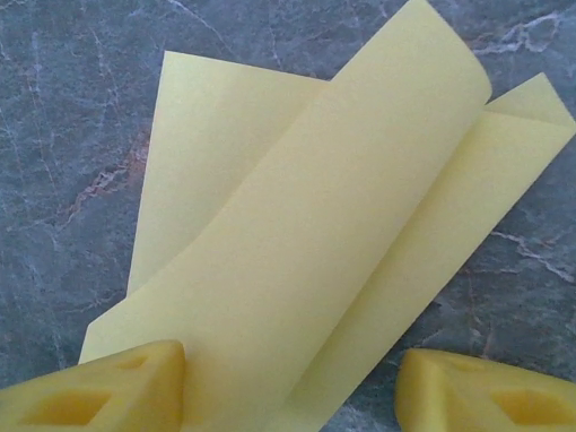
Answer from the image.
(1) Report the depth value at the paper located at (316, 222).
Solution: 84 millimeters
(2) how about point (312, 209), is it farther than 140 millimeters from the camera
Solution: Nope
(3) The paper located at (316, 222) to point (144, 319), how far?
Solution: 52 millimeters
